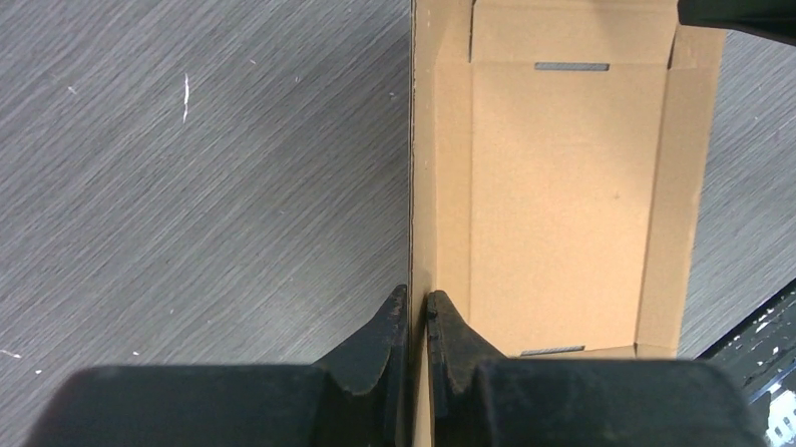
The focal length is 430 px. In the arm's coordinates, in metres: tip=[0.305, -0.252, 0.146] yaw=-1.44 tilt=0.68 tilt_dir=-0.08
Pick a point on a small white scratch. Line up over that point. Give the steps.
Small white scratch: at (184, 74)
Where the gripper would land: (386, 229)
Error right in the image ≈ -0.109 m
Error up in the image ≈ 0.090 m
Image right, in the arm's axes = (cos(yaw), sin(yaw)) = (cos(-1.44), sin(-1.44)) = (0.130, -0.991)
Image up, in the arm's axes = (-sin(yaw), cos(yaw)) = (0.991, 0.130)
Move = error right × image right + error up × image up = -0.109 × (0.130, -0.991) + 0.090 × (0.991, 0.130) = (0.075, 0.120) m
Target = tip + move = (0.305, -0.252) + (0.075, 0.120) = (0.380, -0.132) m
Distance to move = √(0.075² + 0.120²) = 0.142 m
Lined up before the move (within 0.02 m)? 0.142 ≥ 0.02, so no
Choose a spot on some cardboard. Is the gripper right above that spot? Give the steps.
Cardboard: at (564, 85)
Where the gripper would land: (386, 229)
Error right in the image ≈ 0.113 m
Error up in the image ≈ 0.089 m
Image right, in the arm's axes = (cos(yaw), sin(yaw)) = (cos(-1.44), sin(-1.44)) = (0.130, -0.991)
Image up, in the arm's axes = (-sin(yaw), cos(yaw)) = (0.991, 0.130)
Move = error right × image right + error up × image up = 0.113 × (0.130, -0.991) + 0.089 × (0.991, 0.130) = (0.103, -0.100) m
Target = tip + move = (0.305, -0.252) + (0.103, -0.100) = (0.408, -0.352) m
Distance to move = √(0.103² + (-0.100)²) = 0.144 m
Lined up (within 0.02 m)? 0.144 ≥ 0.02, so no
